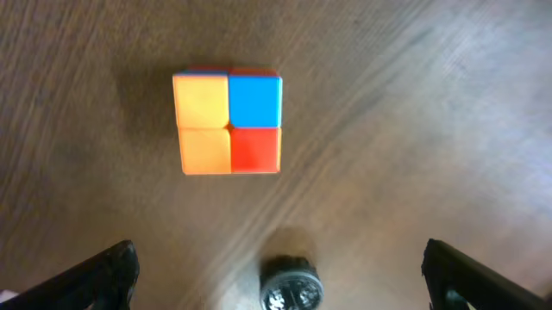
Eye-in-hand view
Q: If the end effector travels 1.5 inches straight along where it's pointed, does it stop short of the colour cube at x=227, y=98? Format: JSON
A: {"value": true}
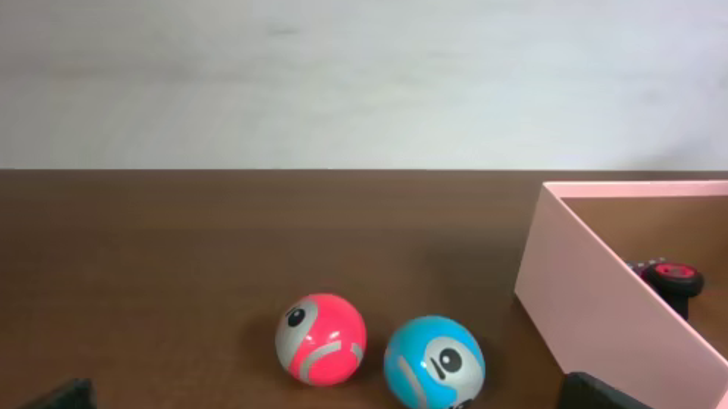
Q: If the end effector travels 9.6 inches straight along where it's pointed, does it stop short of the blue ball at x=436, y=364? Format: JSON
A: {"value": false}
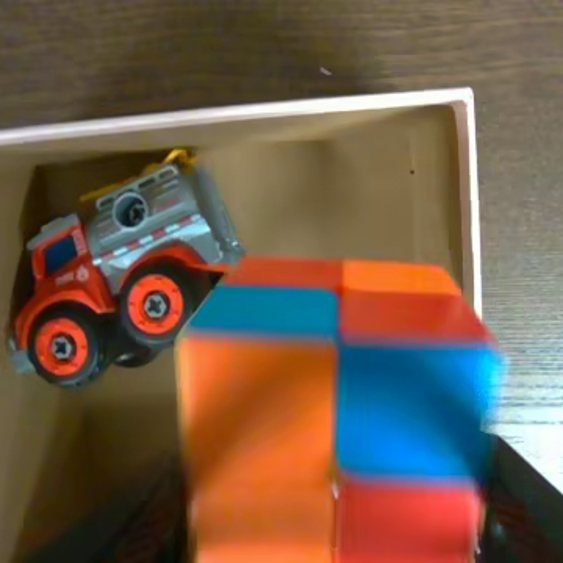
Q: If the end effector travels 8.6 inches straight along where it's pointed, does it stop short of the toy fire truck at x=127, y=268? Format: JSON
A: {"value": false}
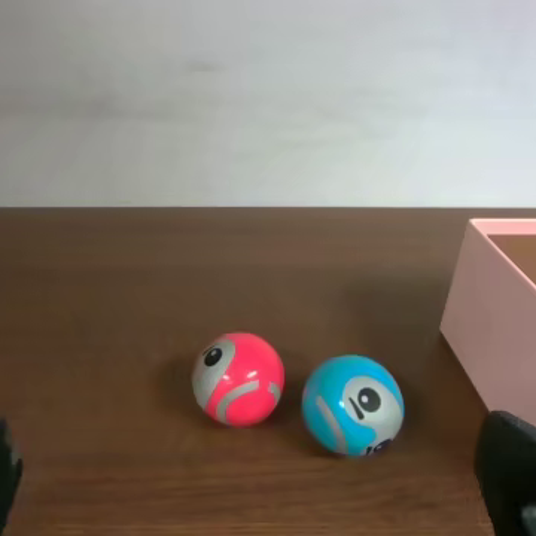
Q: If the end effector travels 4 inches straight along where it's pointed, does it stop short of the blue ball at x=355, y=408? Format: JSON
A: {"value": true}
